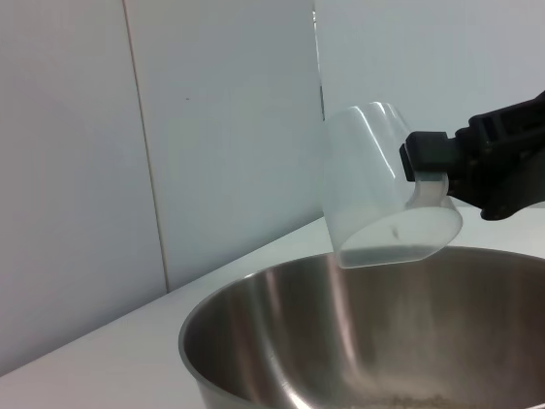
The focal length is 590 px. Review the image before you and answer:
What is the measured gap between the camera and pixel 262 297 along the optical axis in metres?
0.384

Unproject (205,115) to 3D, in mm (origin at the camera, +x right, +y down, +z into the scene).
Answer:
(-80, -106, 699)

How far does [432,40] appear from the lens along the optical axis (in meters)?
0.805

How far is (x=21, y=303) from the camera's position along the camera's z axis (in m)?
0.522

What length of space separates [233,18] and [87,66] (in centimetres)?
23.4

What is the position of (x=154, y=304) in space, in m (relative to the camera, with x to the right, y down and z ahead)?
(-0.122, 0.104, 0.613)

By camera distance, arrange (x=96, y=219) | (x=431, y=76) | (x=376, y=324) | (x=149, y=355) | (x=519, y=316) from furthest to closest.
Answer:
(x=431, y=76)
(x=96, y=219)
(x=149, y=355)
(x=376, y=324)
(x=519, y=316)

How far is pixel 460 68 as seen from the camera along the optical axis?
2.613ft

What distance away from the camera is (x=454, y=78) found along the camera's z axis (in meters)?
0.804

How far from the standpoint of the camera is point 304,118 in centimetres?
87.3

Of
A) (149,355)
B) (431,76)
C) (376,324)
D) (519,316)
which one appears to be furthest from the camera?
(431,76)

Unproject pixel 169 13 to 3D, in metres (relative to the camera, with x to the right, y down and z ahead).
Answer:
(-0.113, -0.210, 0.644)

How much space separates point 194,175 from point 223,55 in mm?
155

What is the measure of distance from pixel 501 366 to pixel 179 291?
37.0 centimetres

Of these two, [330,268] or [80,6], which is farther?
[80,6]

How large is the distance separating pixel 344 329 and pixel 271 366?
0.199 ft

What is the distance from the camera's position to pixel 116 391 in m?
0.442

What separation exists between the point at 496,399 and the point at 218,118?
0.467 m

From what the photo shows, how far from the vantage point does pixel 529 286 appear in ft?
1.149

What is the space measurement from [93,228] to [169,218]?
0.335 ft

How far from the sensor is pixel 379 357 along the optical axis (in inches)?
15.75

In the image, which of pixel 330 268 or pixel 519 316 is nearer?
pixel 519 316

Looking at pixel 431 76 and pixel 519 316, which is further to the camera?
pixel 431 76
